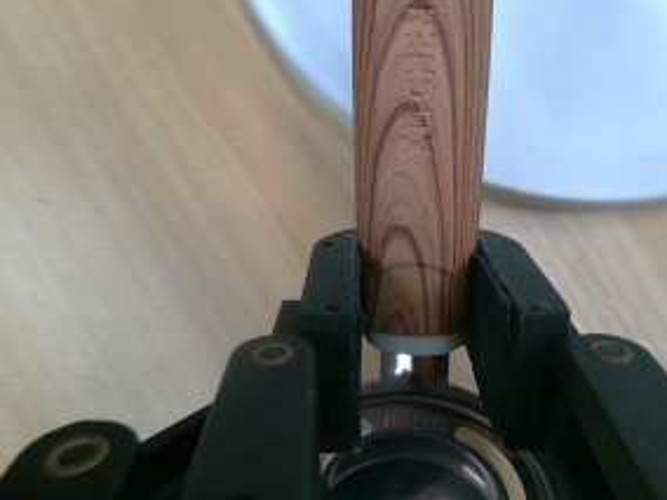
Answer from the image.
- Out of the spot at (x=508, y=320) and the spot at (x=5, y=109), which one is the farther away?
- the spot at (x=5, y=109)
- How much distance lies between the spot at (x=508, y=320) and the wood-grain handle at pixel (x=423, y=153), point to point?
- ~0.032 m
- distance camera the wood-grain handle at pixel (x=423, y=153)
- ~0.087 m
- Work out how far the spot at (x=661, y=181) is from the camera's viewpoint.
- ~0.122 m
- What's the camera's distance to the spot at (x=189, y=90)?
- ~0.151 m
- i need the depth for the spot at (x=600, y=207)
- ~0.134 m
